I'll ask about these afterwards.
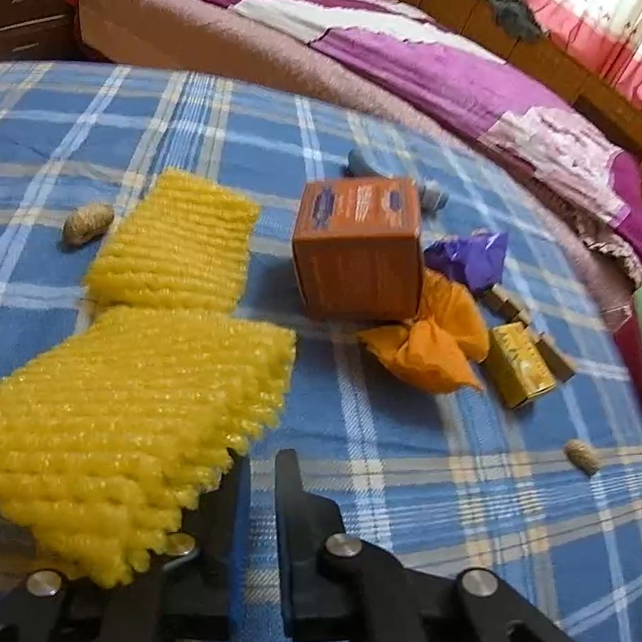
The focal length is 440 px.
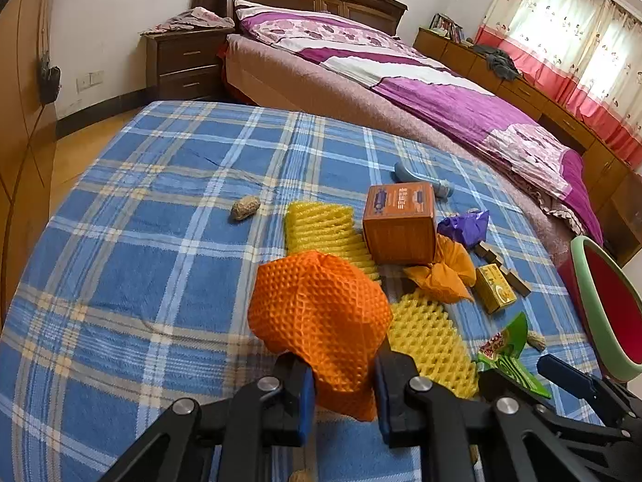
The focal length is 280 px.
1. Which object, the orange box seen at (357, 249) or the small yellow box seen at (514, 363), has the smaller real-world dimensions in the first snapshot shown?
The small yellow box
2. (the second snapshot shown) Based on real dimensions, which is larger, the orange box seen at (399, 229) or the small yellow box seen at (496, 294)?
The orange box
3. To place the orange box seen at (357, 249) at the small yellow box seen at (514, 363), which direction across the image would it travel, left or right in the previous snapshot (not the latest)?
Right
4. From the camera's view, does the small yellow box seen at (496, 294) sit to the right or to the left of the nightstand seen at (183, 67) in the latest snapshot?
Right
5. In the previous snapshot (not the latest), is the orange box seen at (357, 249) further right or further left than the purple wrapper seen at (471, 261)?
Left
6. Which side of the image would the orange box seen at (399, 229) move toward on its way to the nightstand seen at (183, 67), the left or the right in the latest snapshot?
Left
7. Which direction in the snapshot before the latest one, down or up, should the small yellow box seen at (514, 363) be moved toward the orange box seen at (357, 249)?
Up
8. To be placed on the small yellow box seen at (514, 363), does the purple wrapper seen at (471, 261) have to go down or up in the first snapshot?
Down
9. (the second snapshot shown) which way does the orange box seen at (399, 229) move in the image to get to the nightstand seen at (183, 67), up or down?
Up
